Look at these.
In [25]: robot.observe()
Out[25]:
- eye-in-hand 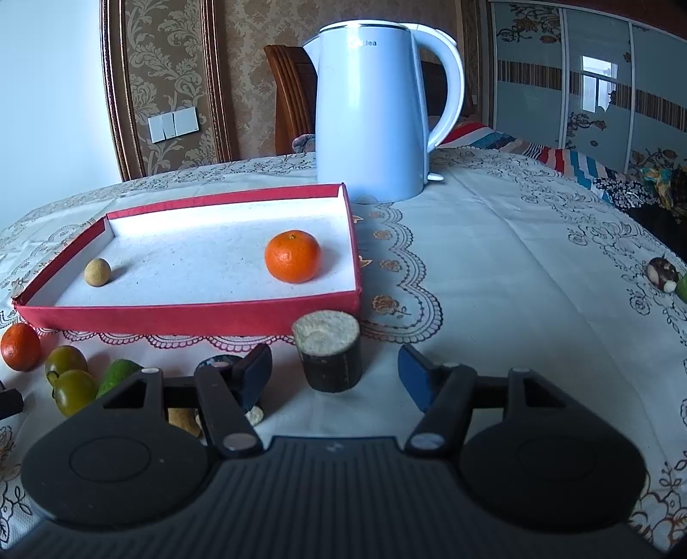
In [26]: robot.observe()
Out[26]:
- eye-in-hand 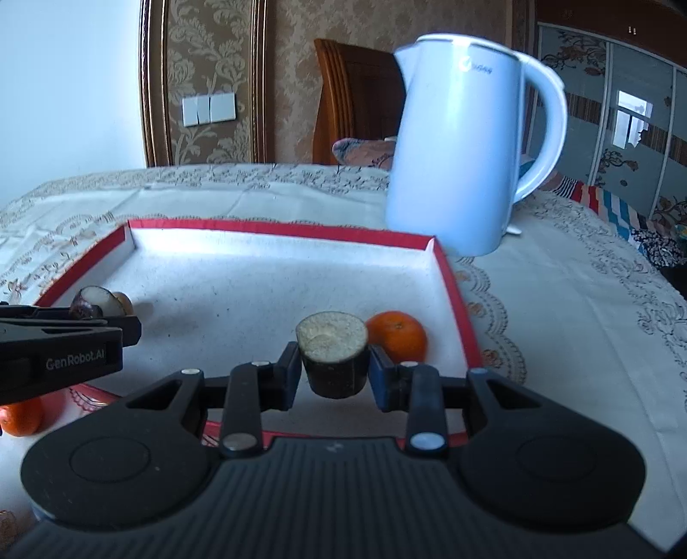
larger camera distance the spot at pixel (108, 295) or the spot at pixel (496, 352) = spot at pixel (496, 352)
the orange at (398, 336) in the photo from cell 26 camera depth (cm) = 17.6
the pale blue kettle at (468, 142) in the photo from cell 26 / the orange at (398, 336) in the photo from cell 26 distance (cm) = 21.9
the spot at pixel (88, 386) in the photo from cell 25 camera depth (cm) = 13.6
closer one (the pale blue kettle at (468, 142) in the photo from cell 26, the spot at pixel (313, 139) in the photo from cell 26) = pale blue kettle at (468, 142) in the photo from cell 26
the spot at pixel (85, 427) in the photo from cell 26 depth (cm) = 4.8
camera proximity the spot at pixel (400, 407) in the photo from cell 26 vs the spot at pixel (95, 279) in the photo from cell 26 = spot at pixel (400, 407) in the photo from cell 26
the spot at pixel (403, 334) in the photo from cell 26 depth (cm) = 17.6
